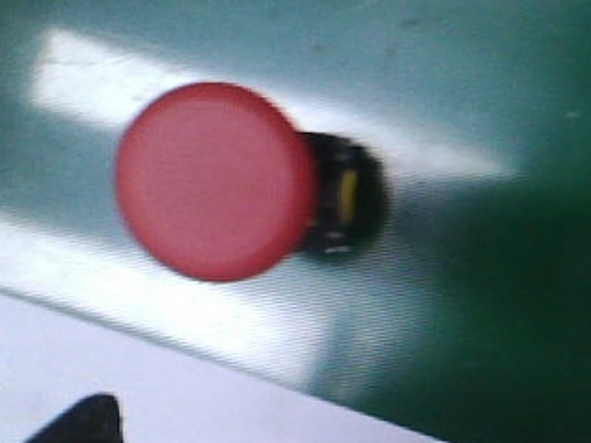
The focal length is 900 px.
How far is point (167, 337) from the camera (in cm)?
24.3
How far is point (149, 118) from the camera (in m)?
0.150
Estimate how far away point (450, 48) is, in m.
0.237
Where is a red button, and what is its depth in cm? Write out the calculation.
Location: (217, 179)
Edges: (116, 181), (314, 181)
Span in pixels = 314 - 116 = 198 px
True span ≈ 3.3 cm
Distance = focal length · true span / span in pixels = 900 · 3.3 / 198 = 15.0 cm
